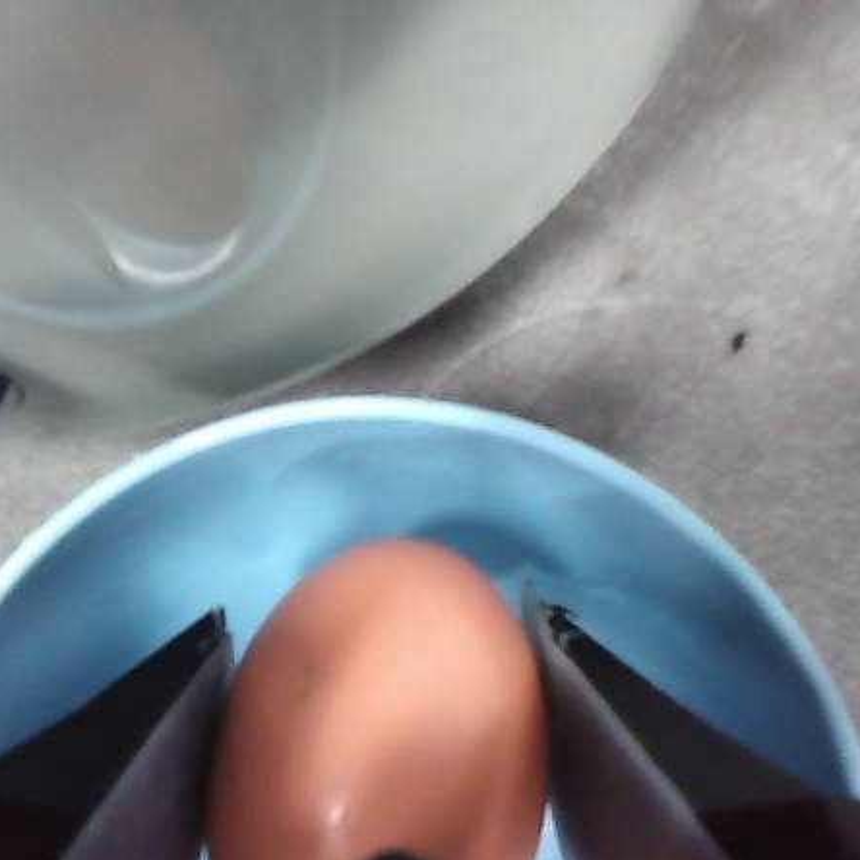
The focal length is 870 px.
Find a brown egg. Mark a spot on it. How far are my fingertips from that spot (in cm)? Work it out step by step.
Where the fingertips would meet: at (380, 630), depth ≈ 13.4 cm
Brown egg: at (386, 731), depth ≈ 9.5 cm
Ahead = object depth − fingertip depth = 9.5 − 13.4 = -3.9 cm
Right of the fingertips ≈ 0.1 cm
Down from the fingertips ≈ 0.3 cm
Total distance = √(ahead² + right² + down²) = √((-3.9)² + 0.1² + 0.3²) = 3.9 cm
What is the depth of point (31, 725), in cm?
12.8
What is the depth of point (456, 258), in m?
0.160
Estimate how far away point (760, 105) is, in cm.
17.5
